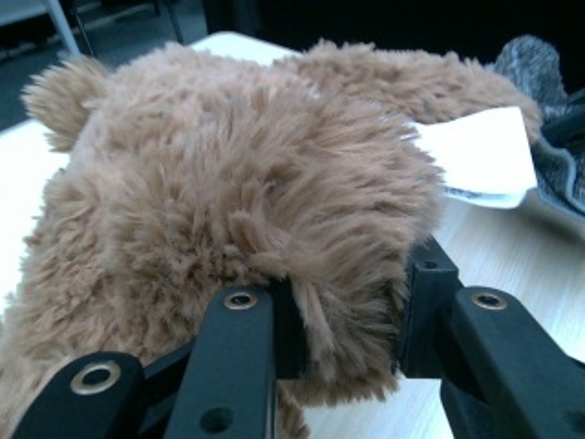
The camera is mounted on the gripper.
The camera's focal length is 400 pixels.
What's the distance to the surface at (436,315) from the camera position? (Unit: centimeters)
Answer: 8.2 centimeters.
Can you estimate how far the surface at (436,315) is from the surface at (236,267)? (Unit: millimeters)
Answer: 43 millimeters.
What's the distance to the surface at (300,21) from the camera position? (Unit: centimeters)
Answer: 65.3 centimeters.
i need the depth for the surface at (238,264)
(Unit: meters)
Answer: 0.085 meters.
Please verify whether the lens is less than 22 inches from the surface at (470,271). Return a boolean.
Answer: True
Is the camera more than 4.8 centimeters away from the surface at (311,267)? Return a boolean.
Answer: True
